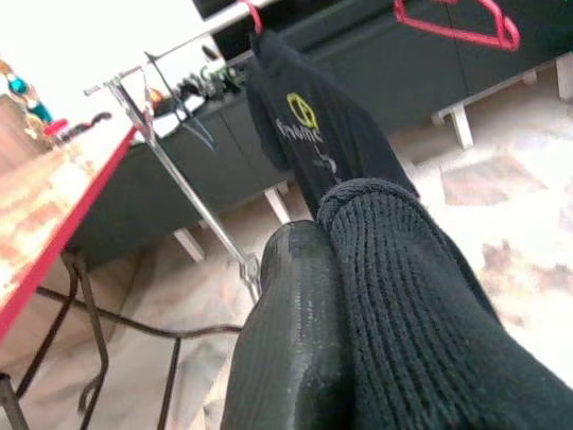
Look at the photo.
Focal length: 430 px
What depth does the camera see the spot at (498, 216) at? 1.207 meters
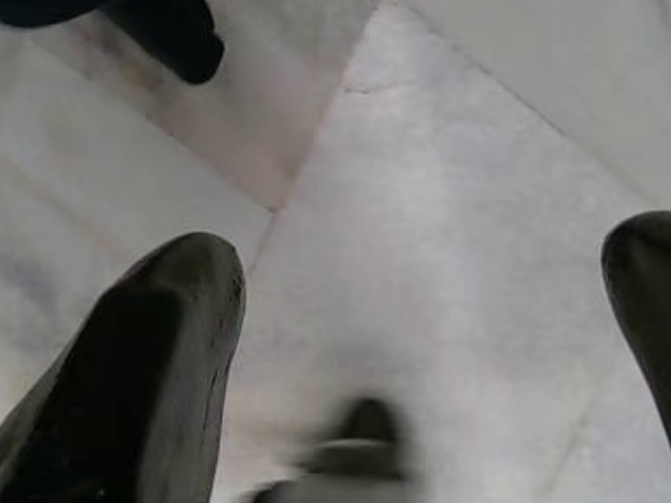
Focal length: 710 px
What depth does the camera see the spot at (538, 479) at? 0.620 meters
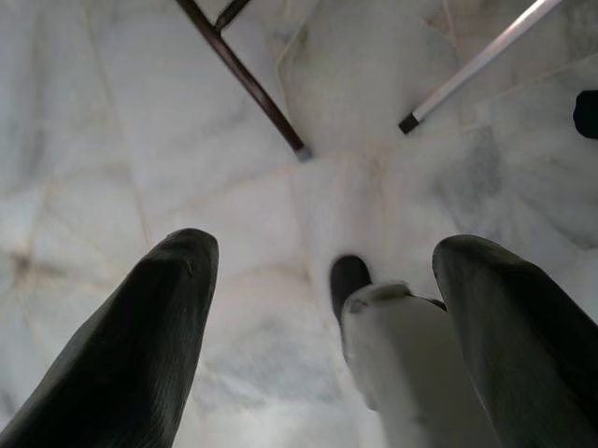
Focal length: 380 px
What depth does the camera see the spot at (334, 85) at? 0.643 meters
